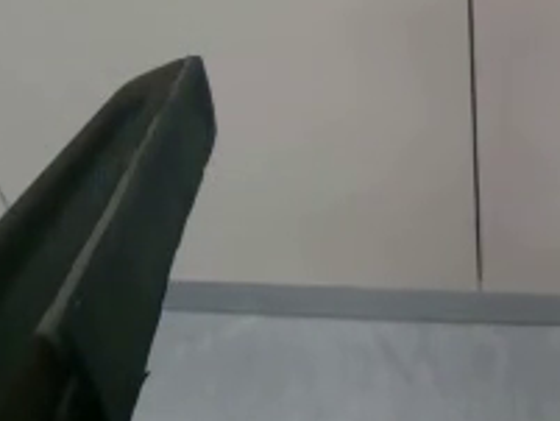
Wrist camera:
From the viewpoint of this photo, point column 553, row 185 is 27.4 inches away.
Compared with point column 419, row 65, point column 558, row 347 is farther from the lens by 8.2 inches.
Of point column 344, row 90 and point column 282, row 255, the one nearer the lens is point column 344, row 90.
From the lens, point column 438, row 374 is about 33.8 inches away.
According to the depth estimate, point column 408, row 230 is 30.0 inches from the camera.
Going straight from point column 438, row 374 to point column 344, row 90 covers 12.7 inches.
